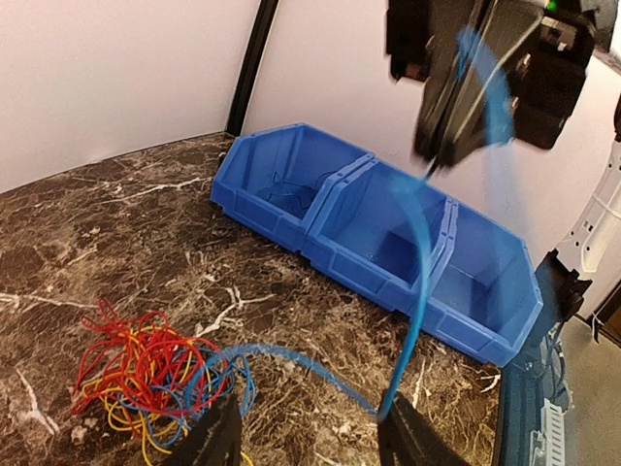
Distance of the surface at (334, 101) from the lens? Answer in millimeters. approx. 697 millimeters
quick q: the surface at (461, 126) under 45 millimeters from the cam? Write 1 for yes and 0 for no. 0
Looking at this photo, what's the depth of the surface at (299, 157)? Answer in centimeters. approx. 61.4 centimeters
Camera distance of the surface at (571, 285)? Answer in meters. approx. 0.347 meters
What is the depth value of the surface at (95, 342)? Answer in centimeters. approx. 25.2 centimeters
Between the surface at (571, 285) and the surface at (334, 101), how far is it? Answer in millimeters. approx. 585 millimeters
